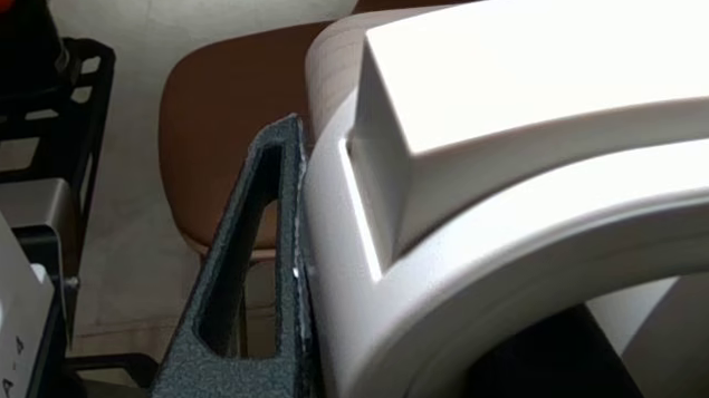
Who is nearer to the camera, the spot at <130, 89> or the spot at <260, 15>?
The spot at <130, 89>.
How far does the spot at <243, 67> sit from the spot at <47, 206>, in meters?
Roughly 0.51m.
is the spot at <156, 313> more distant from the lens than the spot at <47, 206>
Yes.
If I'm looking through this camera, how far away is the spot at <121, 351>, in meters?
Roughly 1.26m.
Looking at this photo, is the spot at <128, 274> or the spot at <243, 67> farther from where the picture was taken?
The spot at <128, 274>.
